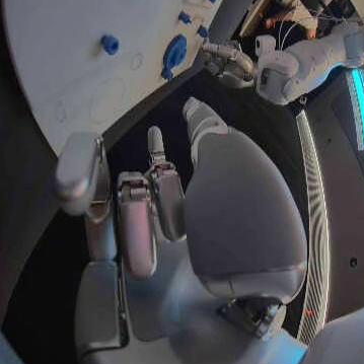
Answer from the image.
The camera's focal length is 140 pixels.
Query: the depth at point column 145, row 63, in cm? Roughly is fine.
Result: 18 centimeters
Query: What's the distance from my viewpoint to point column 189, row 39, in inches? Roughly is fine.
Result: 9 inches
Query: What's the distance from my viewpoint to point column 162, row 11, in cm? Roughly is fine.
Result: 12 centimeters
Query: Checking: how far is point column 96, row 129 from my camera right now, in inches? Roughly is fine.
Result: 7 inches
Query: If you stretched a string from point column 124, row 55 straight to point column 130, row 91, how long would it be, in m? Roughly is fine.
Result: 0.07 meters
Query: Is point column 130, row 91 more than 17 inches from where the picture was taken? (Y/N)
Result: N
